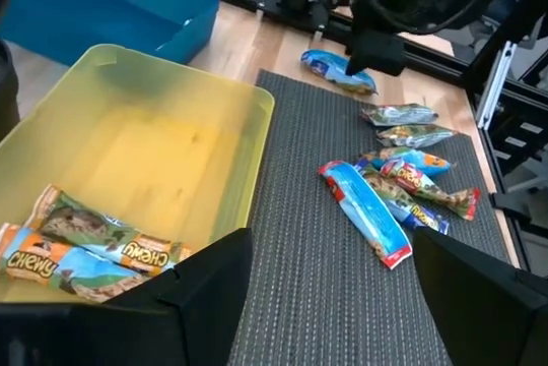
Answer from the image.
(1) Is the shallow yellow plastic tray near column 152, row 132 left or right of the robot hand? Use a full sentence.
Solution: The shallow yellow plastic tray near column 152, row 132 is positioned to the gripper's left.
(2) Tell me how much farther the gripper must advance to line up with the shallow yellow plastic tray near column 152, row 132. Round it. Use a full sentence.
Solution: The approach-axis offset between the TCP and the shallow yellow plastic tray near column 152, row 132 is 0.26 metres.
